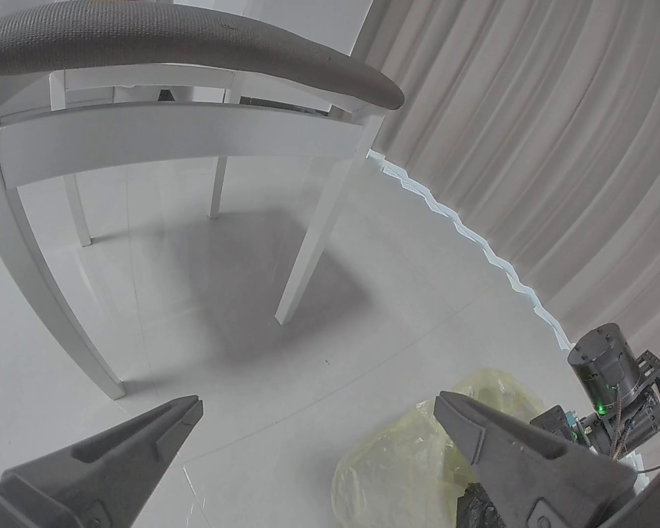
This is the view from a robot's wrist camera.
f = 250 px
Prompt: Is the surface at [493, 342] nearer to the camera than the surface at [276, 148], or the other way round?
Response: The surface at [276, 148].

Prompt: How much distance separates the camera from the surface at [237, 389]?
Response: 37.8 centimetres.

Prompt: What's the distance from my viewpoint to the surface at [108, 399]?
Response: 27.4 centimetres.

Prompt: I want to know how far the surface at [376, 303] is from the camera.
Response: 65.7 centimetres.

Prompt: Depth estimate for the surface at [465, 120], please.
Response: 124.7 centimetres.

